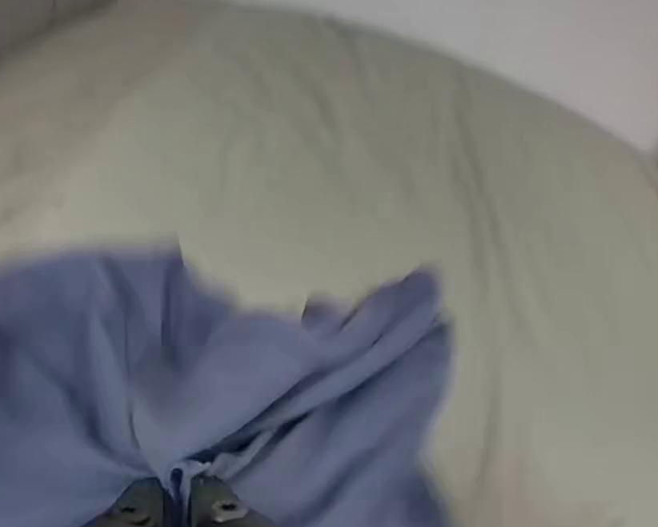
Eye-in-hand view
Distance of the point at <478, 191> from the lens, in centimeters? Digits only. 48.7
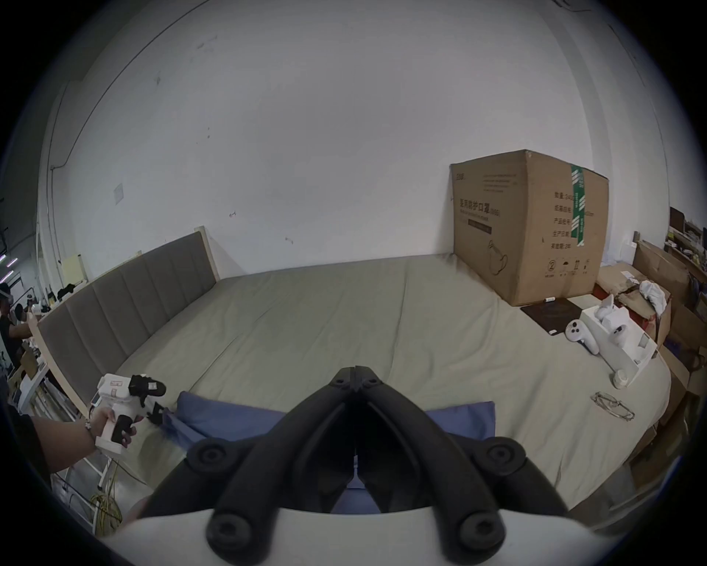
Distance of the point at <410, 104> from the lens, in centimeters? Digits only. 78.7
